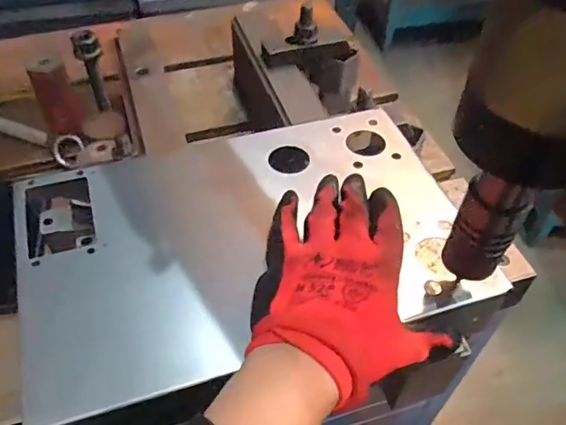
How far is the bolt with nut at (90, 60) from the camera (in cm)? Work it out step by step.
Opposite edges: (75, 31), (109, 108)
Actual size: about 8.7 cm
Size in pixels = sqrt((109 - 75)^2 + (108 - 31)^2) = 84 px
Focal length: about 510 px
Distance from the camera = focal length * actual size / size in pixels = 510 * 8.7 / 84 = 52.8 cm
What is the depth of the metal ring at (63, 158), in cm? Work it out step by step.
Opposite edges: (76, 135), (59, 164)
Actual size: about 3.8 cm
Size in pixels = sqrt((76 - 59)^2 + (164 - 135)^2) = 34 px
Distance from the camera = focal length * actual size / size in pixels = 510 * 3.8 / 34 = 57.0 cm
